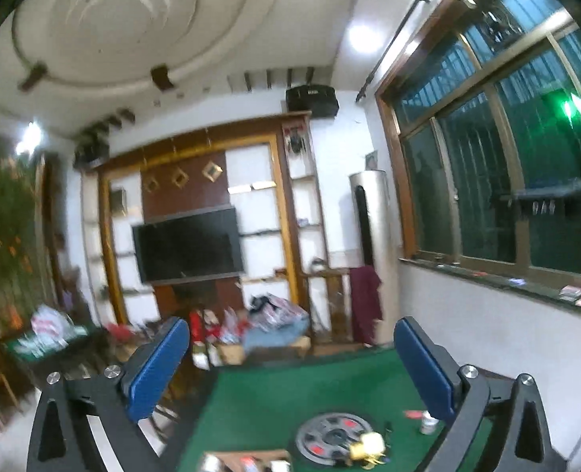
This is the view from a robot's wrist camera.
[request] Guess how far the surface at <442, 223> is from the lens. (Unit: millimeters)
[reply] 1600 mm.
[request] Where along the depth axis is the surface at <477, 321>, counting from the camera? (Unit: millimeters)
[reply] 1106 mm.
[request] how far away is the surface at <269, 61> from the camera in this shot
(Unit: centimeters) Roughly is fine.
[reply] 192 cm.
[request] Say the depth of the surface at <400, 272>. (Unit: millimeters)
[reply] 2107 mm.
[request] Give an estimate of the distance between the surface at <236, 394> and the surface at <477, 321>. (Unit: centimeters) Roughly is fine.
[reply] 141 cm.
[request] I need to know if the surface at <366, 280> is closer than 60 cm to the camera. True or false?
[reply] False.
